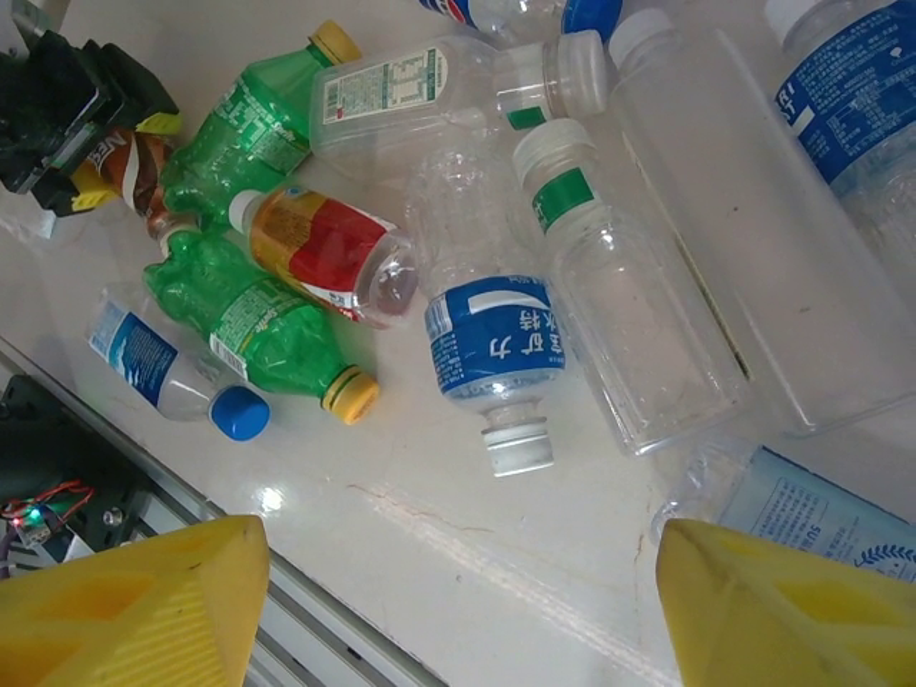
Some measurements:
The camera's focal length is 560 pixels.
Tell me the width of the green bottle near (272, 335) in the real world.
About 5.6 centimetres.
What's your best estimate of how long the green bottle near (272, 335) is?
About 15.6 centimetres.
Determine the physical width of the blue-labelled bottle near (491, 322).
About 5.8 centimetres.
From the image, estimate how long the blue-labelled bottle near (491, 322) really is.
About 16.6 centimetres.
